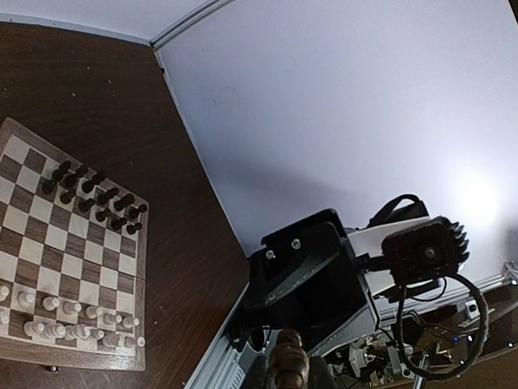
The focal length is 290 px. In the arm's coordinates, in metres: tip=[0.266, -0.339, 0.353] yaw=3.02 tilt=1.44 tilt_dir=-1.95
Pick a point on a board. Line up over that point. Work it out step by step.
Board: at (63, 254)
Spot straight below the gripper: (284, 369)
Gap right in the image: about -0.022 m
Gap up in the image: about 0.155 m
Image right, in the arm's axes = (cos(yaw), sin(yaw)) = (cos(3.02), sin(3.02)) = (-0.993, 0.121)
Image up, in the arm's axes = (-sin(yaw), cos(yaw)) = (-0.121, -0.993)
Move = gap right * image right + gap up * image up = -0.022 * (-0.993, 0.121) + 0.155 * (-0.121, -0.993) = (0.003, -0.157) m
Goal = tip + move = (0.266, -0.339) + (0.003, -0.157) = (0.269, -0.496) m
Distance to move = sqrt(0.003^2 + (-0.157)^2) = 0.157 m
Lined up to begin with (within 0.02 m)? 0.157 >= 0.02, so no
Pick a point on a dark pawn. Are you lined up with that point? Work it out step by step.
Dark pawn: at (105, 197)
Spot straight below the gripper: (284, 369)
Gap right in the image: about -0.019 m
Gap up in the image: about 0.267 m
Image right, in the arm's axes = (cos(yaw), sin(yaw)) = (cos(3.02), sin(3.02)) = (-0.993, 0.121)
Image up, in the arm's axes = (-sin(yaw), cos(yaw)) = (-0.121, -0.993)
Move = gap right * image right + gap up * image up = -0.019 * (-0.993, 0.121) + 0.267 * (-0.121, -0.993) = (-0.013, -0.267) m
Goal = tip + move = (0.266, -0.339) + (-0.013, -0.267) = (0.253, -0.606) m
Distance to move = sqrt((-0.013)^2 + (-0.267)^2) = 0.267 m
Lined up (within 0.02 m)? 0.267 >= 0.02, so no
